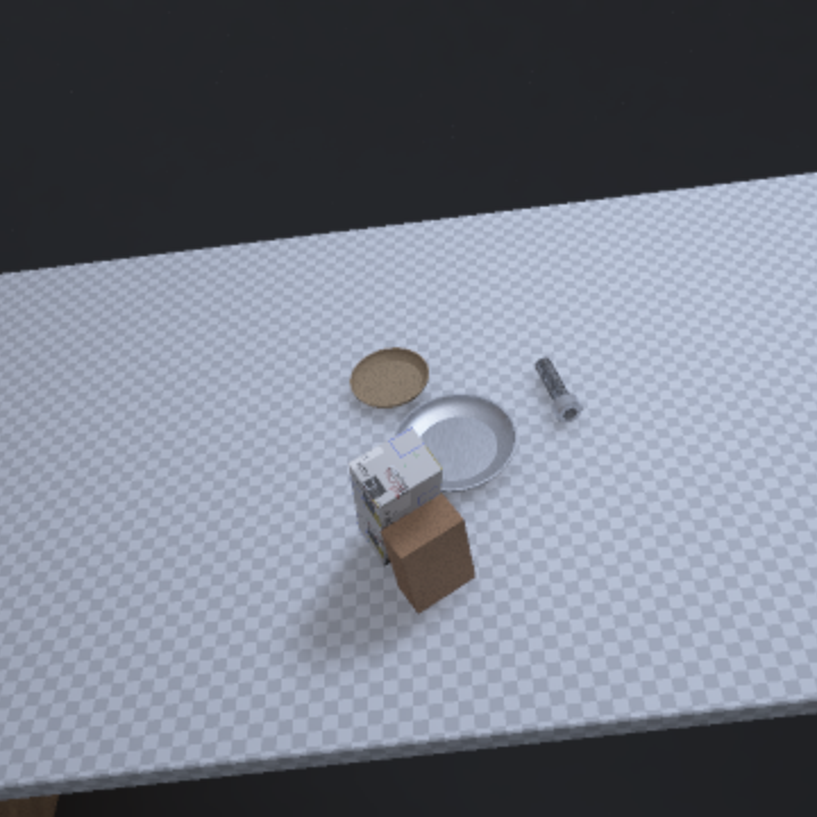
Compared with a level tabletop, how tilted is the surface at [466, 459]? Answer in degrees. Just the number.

0

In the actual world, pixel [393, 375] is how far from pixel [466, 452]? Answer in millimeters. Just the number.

148

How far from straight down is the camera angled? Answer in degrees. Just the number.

43

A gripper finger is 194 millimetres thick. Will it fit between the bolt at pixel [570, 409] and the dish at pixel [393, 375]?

no

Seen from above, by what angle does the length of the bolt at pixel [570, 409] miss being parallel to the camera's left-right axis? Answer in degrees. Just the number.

74

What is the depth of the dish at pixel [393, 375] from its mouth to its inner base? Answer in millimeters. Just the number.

12

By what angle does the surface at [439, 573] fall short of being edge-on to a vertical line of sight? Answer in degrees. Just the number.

0

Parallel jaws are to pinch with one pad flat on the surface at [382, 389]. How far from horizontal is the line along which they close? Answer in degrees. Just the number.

89

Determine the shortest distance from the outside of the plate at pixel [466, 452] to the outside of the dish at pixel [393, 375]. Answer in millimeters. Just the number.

14

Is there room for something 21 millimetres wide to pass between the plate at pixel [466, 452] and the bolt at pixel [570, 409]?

yes

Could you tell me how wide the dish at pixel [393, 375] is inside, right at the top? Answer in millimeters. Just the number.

88

